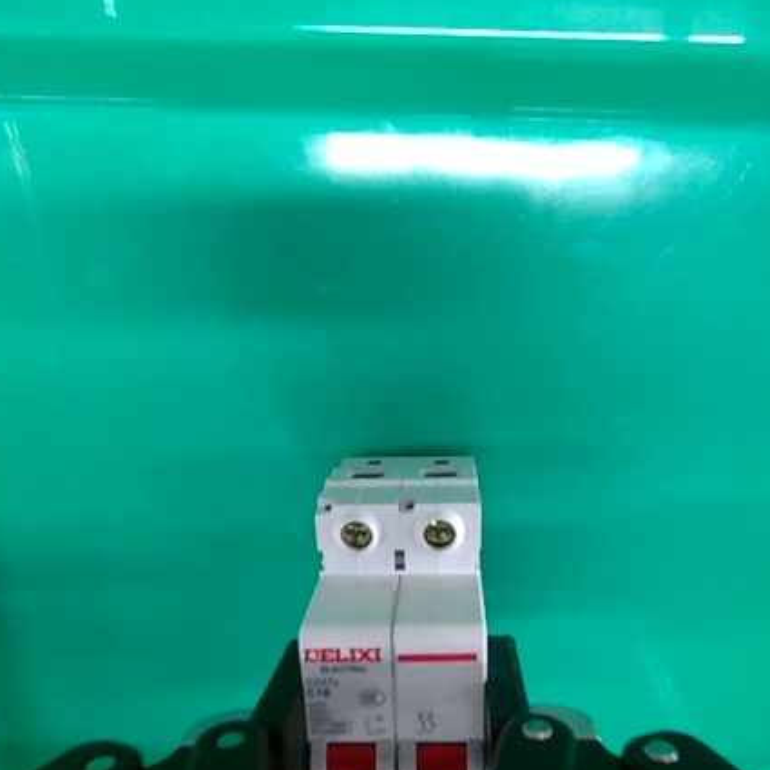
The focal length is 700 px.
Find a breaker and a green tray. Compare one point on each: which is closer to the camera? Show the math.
Breaker: pixel (392, 642), depth ~ 13.4 cm
Green tray: pixel (662, 249), depth ~ 18.0 cm
Compare the depths: 13.4 < 18.0
Closer: breaker
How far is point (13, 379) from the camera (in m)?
0.187
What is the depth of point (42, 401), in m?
0.190
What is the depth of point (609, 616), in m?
0.214
